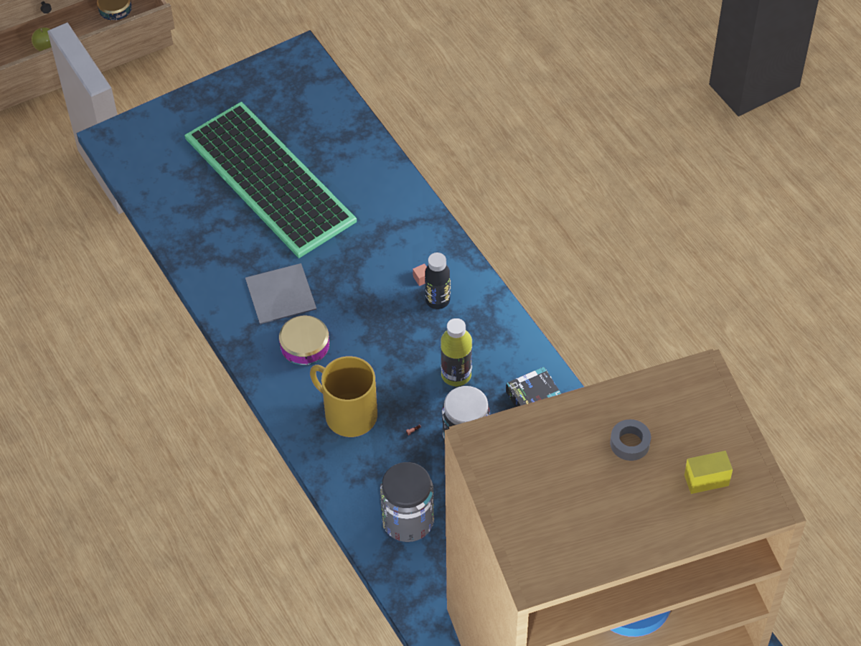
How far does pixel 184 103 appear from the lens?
11.983ft

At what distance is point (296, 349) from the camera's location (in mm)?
3289

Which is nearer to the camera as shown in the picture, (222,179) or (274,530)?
(222,179)

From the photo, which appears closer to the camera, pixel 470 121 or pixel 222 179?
pixel 222 179

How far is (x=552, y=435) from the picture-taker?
102.20 inches

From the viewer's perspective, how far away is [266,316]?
3.366m

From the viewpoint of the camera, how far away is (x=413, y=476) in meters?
3.042

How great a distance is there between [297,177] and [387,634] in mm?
1070

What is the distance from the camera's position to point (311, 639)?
4.048 metres

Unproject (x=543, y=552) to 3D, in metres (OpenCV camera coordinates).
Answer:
(0.146, 0.297, 2.496)

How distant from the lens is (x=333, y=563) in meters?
4.150

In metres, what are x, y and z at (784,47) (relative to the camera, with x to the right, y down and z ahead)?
(0.866, -0.675, 4.713)

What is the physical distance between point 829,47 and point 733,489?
8.791 feet

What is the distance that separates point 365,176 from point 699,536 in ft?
4.153

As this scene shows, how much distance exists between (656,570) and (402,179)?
4.107ft

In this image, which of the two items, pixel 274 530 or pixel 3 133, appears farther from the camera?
pixel 3 133

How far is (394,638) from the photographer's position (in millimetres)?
4048
